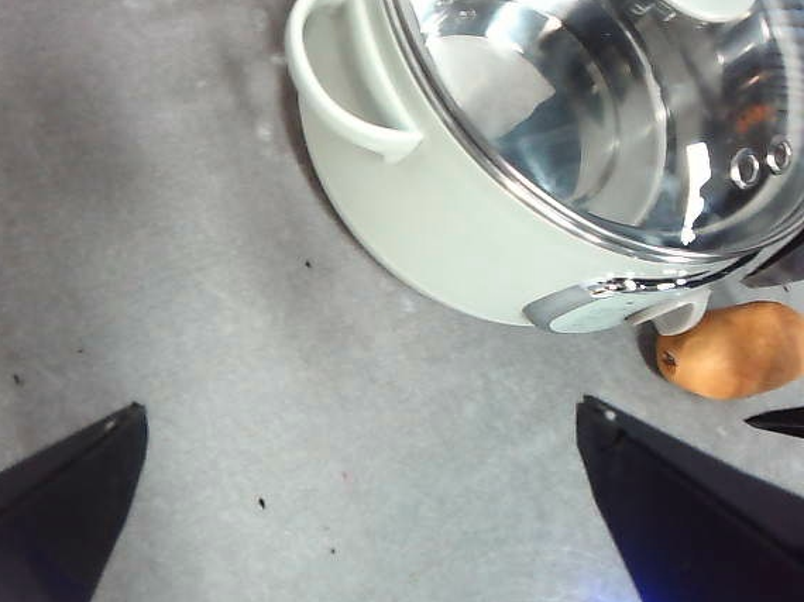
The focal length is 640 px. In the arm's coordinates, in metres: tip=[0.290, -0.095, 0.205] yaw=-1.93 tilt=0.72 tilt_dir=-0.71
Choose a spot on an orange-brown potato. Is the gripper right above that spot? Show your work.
Orange-brown potato: pixel (742, 353)
Spot straight below the gripper: (246, 465)
Error right in the picture ≈ 0.280 m
Error up in the picture ≈ 0.065 m
Picture right, in the arm's axes = (cos(yaw), sin(yaw)) = (cos(-1.93), sin(-1.93)) = (-0.352, -0.936)
Picture up, in the arm's axes = (-sin(yaw), cos(yaw)) = (0.936, -0.352)
Move = error right * picture right + error up * picture up = 0.280 * (-0.352, -0.936) + 0.065 * (0.936, -0.352) = (-0.038, -0.285) m
New position = tip + move = (0.290, -0.095) + (-0.038, -0.285) = (0.252, -0.380) m
Distance to move = sqrt((-0.038)^2 + (-0.285)^2) = 0.288 m
Lined up (within 0.02 m)? 0.288 >= 0.02, so no
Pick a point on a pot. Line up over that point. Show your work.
Pot: pixel (557, 150)
Spot straight below the gripper: (246, 465)
Error right in the picture ≈ 0.181 m
Error up in the picture ≈ 0.191 m
Picture right, in the arm's axes = (cos(yaw), sin(yaw)) = (cos(-1.93), sin(-1.93)) = (-0.352, -0.936)
Picture up, in the arm's axes = (-sin(yaw), cos(yaw)) = (0.936, -0.352)
Move = error right * picture right + error up * picture up = 0.181 * (-0.352, -0.936) + 0.191 * (0.936, -0.352) = (0.115, -0.237) m
New position = tip + move = (0.290, -0.095) + (0.115, -0.237) = (0.405, -0.332) m
Distance to move = sqrt(0.115^2 + (-0.237)^2) = 0.263 m
Already lined up (within 0.02 m)? 0.263 >= 0.02, so no
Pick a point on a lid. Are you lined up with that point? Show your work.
Lid: pixel (636, 120)
Spot straight below the gripper: (246, 465)
Error right in the picture ≈ 0.215 m
Error up in the picture ≈ 0.199 m
Picture right, in the arm's axes = (cos(yaw), sin(yaw)) = (cos(-1.93), sin(-1.93)) = (-0.352, -0.936)
Picture up, in the arm's axes = (-sin(yaw), cos(yaw)) = (0.936, -0.352)
Move = error right * picture right + error up * picture up = 0.215 * (-0.352, -0.936) + 0.199 * (0.936, -0.352) = (0.111, -0.271) m
New position = tip + move = (0.290, -0.095) + (0.111, -0.271) = (0.401, -0.366) m
Distance to move = sqrt(0.111^2 + (-0.271)^2) = 0.293 m
Lined up (within 0.02 m)? 0.293 >= 0.02, so no
